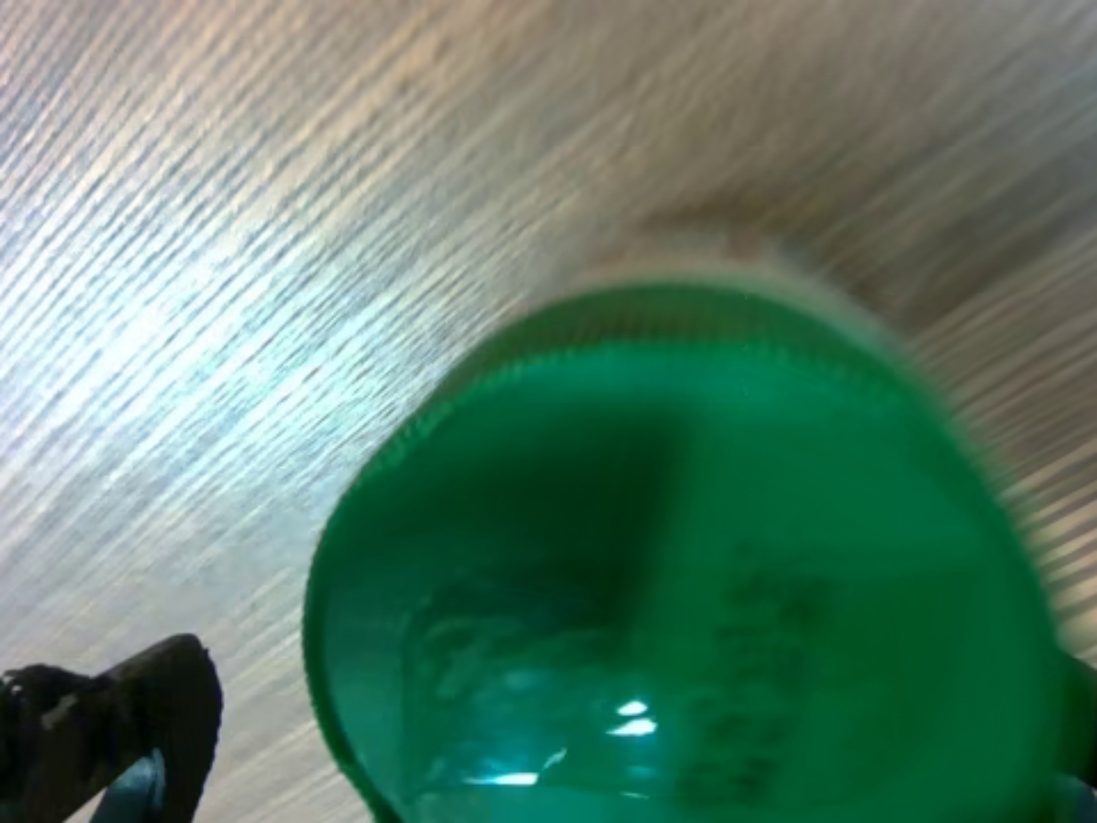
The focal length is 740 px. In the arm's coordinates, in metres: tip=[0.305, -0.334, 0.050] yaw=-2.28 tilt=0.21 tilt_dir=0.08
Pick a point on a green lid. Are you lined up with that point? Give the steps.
Green lid: at (679, 604)
Spot straight below the gripper: (595, 675)
Error right in the picture ≈ 0.011 m
Error up in the picture ≈ 0.021 m
Picture right, in the arm's axes = (cos(yaw), sin(yaw)) = (cos(-2.28), sin(-2.28)) = (-0.651, -0.759)
Picture up, in the arm's axes = (-sin(yaw), cos(yaw)) = (0.759, -0.651)
Move = error right × picture right + error up × picture up = 0.011 × (-0.651, -0.759) + 0.021 × (0.759, -0.651) = (0.009, -0.022) m
New position = tip + move = (0.305, -0.334) + (0.009, -0.022) = (0.314, -0.356) m
Distance to move = √(0.009² + (-0.022)²) = 0.024 m
Lined up (within 0.02 m)? 0.024 ≥ 0.02, so no
